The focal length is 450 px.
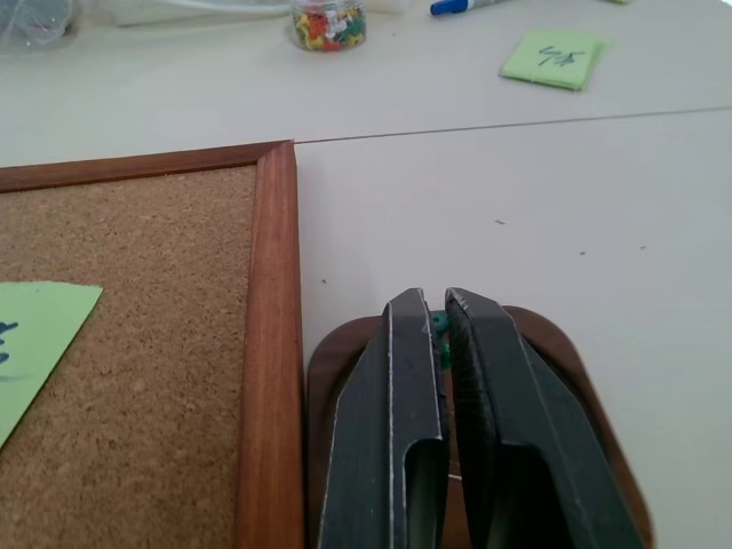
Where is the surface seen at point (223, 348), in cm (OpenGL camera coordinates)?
(-4.8, -2.6, -15.6)

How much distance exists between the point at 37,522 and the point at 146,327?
65 mm

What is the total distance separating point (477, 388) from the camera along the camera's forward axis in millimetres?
65

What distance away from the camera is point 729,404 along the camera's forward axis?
0.14 meters

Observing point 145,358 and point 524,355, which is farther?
point 145,358

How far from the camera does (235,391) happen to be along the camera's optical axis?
0.14m

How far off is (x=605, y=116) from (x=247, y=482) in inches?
10.42

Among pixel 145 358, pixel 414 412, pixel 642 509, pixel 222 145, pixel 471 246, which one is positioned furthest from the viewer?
pixel 222 145

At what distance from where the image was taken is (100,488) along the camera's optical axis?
125 mm

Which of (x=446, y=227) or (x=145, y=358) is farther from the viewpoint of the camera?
(x=446, y=227)

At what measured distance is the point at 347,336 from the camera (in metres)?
0.15

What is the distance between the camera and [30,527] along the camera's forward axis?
11.9cm

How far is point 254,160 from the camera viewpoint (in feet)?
0.75

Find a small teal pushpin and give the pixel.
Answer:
(437, 329)

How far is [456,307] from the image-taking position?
0.09m

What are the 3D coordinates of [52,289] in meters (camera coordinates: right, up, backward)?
(-0.123, -0.006, -0.178)

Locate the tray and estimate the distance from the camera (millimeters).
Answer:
(571, 353), 142 millimeters

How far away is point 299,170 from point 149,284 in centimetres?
9.1
